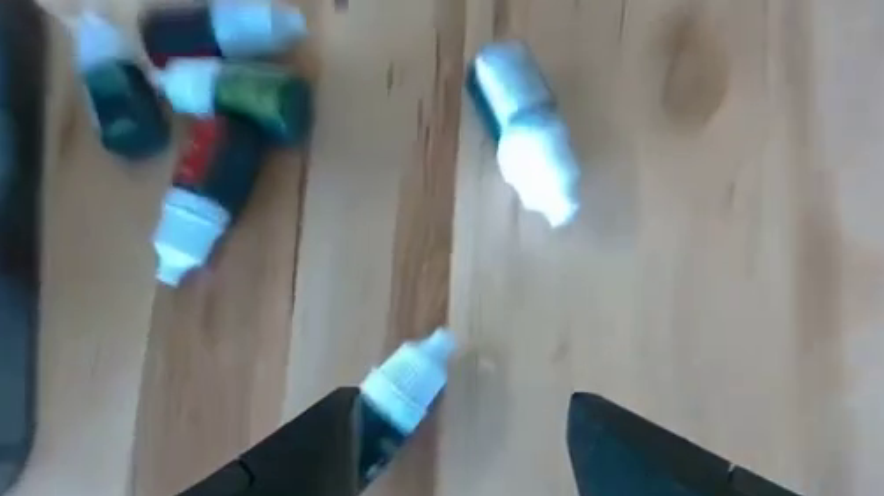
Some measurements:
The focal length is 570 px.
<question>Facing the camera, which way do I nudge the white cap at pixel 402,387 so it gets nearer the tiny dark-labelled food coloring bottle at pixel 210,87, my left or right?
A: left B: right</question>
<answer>B</answer>
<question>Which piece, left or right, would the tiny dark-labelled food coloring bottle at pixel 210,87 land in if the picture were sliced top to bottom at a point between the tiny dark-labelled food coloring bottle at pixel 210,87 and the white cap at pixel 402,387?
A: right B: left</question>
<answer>B</answer>
